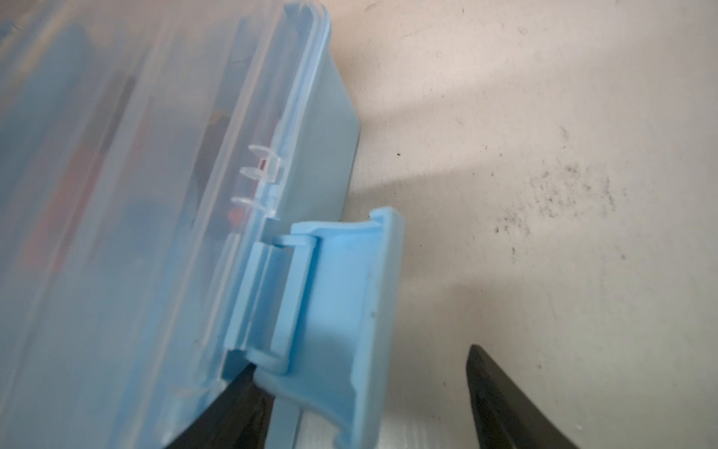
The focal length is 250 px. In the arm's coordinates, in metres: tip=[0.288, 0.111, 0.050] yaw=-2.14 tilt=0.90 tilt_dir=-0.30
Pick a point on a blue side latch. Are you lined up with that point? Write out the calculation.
Blue side latch: at (310, 328)
Where the gripper would land if it went straight down: (385, 357)
Gap right in the picture ≈ -0.011 m
Gap up in the picture ≈ 0.011 m
Picture right, in the arm's axes = (cos(yaw), sin(yaw)) = (cos(-2.14), sin(-2.14)) = (-0.539, -0.842)
Picture up, in the arm's axes = (-sin(yaw), cos(yaw)) = (0.842, -0.539)
Move = gap right · picture right + gap up · picture up = -0.011 · (-0.539, -0.842) + 0.011 · (0.842, -0.539) = (0.015, 0.003) m
New position = tip + move = (0.288, 0.111) + (0.015, 0.003) = (0.303, 0.114) m
Length of the move = √(0.015² + 0.003²) = 0.015 m
Lined up (within 0.02 m)? 0.015 < 0.02, so yes
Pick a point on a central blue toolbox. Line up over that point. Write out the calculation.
Central blue toolbox: at (183, 264)
Where the gripper would land if it went straight down: (385, 357)
Gap right in the picture ≈ -0.047 m
Gap up in the picture ≈ 0.029 m
Picture right, in the arm's axes = (cos(yaw), sin(yaw)) = (cos(-2.14), sin(-2.14)) = (-0.539, -0.842)
Picture up, in the arm's axes = (-sin(yaw), cos(yaw)) = (0.842, -0.539)
Move = gap right · picture right + gap up · picture up = -0.047 · (-0.539, -0.842) + 0.029 · (0.842, -0.539) = (0.050, 0.024) m
New position = tip + move = (0.288, 0.111) + (0.050, 0.024) = (0.338, 0.135) m
Length of the move = √(0.050² + 0.024²) = 0.055 m
Lined up before moving (within 0.02 m)? 0.055 ≥ 0.02, so no
